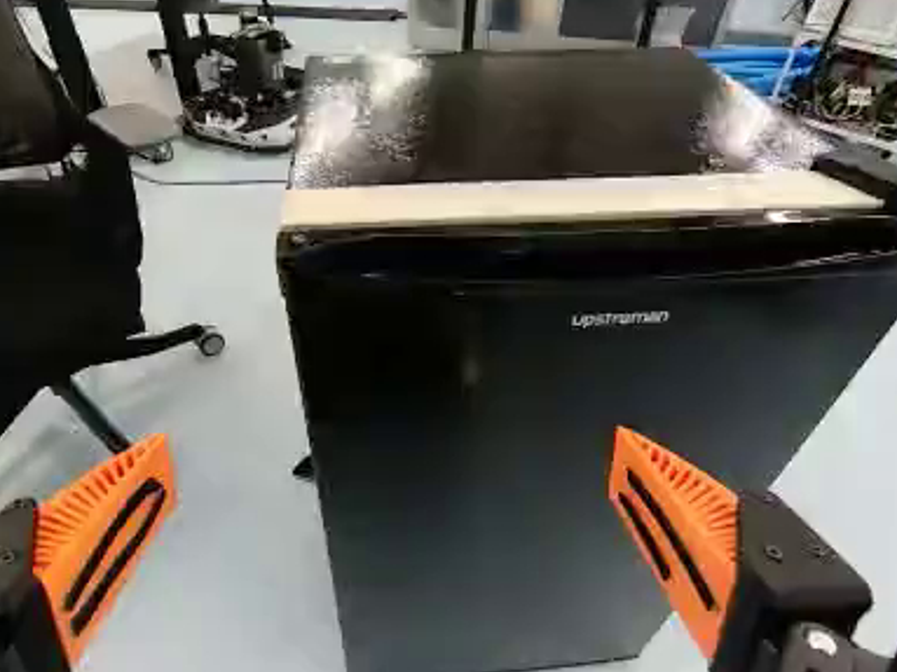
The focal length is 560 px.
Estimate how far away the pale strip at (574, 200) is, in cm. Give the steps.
Physical size ≈ 41.3 cm
Edges: (281, 211), (857, 191)
Size in the image = √((857 − 281)² + (211 − 191)²) = 576 px
Depth = focal length × physical size ÷ size in the image = 560 × 41.3 ÷ 576 = 40.2 cm
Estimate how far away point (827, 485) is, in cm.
113.2
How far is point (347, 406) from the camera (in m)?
0.44
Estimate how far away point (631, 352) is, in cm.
41.8
